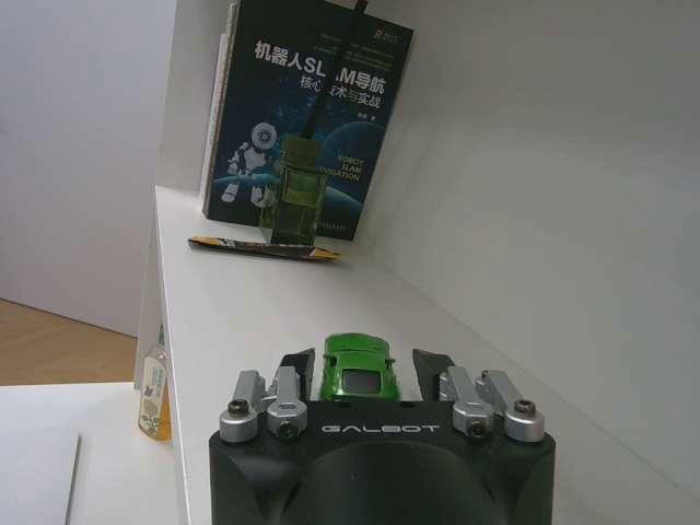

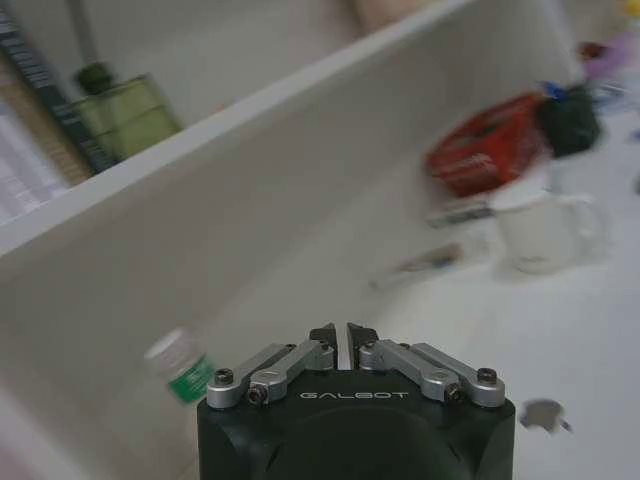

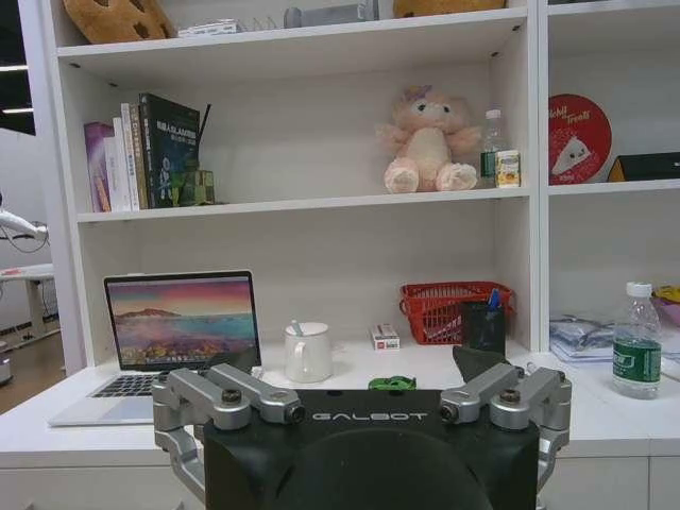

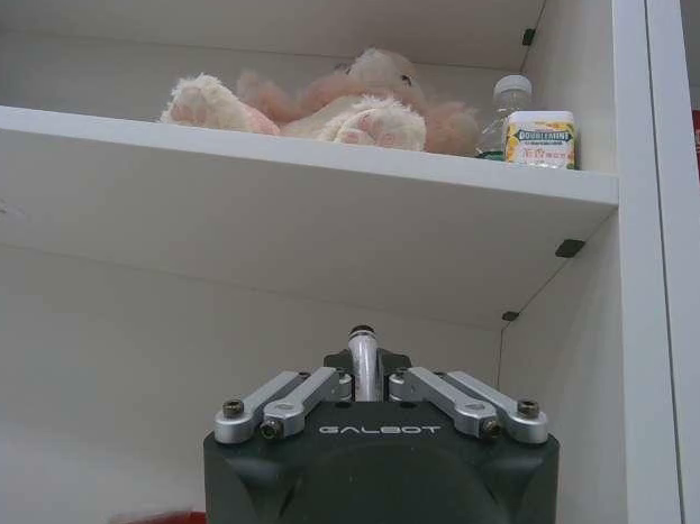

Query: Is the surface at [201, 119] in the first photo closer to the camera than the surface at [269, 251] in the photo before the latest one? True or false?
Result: true
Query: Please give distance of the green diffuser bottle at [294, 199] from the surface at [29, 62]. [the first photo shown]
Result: 199.9 centimetres
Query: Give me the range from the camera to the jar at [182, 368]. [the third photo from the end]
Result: 33.1 centimetres
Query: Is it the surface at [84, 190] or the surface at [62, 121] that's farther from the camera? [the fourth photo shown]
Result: the surface at [84, 190]
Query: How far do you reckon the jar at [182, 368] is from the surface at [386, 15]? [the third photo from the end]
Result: 60.6 centimetres
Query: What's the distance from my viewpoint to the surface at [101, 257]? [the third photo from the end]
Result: 47.3 centimetres
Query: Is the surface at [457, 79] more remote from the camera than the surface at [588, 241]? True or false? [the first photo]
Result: true
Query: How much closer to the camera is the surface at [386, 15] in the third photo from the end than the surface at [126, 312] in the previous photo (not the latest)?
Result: 19.9 centimetres
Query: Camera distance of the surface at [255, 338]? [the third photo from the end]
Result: 56.8 centimetres
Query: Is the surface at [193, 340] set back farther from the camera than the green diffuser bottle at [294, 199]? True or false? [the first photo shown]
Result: false
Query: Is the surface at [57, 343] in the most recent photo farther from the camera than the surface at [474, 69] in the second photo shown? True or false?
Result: false
